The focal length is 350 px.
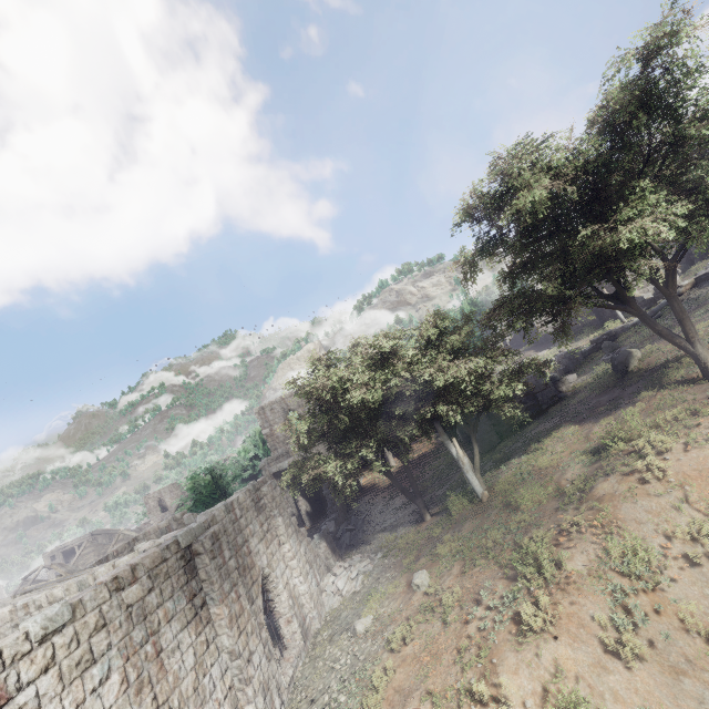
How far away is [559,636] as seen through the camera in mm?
7691

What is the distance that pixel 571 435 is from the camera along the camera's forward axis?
15883mm

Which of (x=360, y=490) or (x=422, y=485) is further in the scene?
(x=360, y=490)

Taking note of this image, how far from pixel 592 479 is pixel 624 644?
5.00 metres

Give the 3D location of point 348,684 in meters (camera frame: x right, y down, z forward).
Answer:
(-0.17, 9.09, 9.78)

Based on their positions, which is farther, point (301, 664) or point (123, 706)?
point (301, 664)

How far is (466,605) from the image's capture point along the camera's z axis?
9953 millimetres

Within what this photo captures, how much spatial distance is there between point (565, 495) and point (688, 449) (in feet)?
12.0

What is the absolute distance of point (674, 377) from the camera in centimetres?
1484

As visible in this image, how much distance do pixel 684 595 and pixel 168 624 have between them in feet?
39.4

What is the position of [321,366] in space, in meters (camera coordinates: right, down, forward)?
(-1.76, 0.63, 19.12)

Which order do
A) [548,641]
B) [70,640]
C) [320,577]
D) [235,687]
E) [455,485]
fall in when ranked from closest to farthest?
[70,640], [548,641], [235,687], [320,577], [455,485]

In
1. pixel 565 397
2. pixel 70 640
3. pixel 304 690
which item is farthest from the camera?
pixel 565 397

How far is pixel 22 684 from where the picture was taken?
5543mm

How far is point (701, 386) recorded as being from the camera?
13.2 metres

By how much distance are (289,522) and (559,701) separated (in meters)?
11.9

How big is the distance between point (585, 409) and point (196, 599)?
1771cm

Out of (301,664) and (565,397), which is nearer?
(301,664)

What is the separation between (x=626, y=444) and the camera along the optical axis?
12.3 meters

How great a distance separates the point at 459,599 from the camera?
10.4 m

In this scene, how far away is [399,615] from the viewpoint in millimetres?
11719

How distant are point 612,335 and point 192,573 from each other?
32.2m

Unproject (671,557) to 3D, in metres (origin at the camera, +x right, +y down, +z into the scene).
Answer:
(7.74, 4.95, 8.64)
